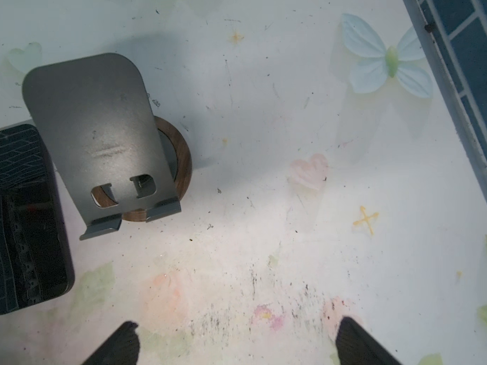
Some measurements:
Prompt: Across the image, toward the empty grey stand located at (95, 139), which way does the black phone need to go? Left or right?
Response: Right

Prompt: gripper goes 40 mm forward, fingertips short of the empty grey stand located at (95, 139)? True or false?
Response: True

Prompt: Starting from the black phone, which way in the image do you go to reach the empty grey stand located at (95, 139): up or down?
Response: Up

